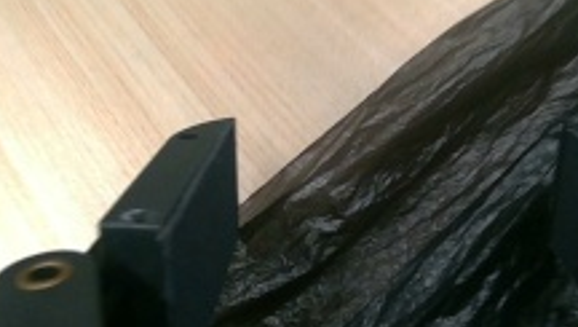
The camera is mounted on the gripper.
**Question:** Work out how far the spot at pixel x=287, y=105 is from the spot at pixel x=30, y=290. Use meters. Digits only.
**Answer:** 0.078

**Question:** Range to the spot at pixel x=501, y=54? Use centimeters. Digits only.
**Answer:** 13.1

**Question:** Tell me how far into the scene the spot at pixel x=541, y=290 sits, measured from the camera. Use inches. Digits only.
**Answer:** 3.7

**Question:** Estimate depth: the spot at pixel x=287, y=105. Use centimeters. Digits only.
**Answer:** 13.3

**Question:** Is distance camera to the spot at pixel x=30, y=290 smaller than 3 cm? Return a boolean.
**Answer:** False

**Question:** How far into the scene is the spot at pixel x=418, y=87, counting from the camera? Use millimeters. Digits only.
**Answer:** 131

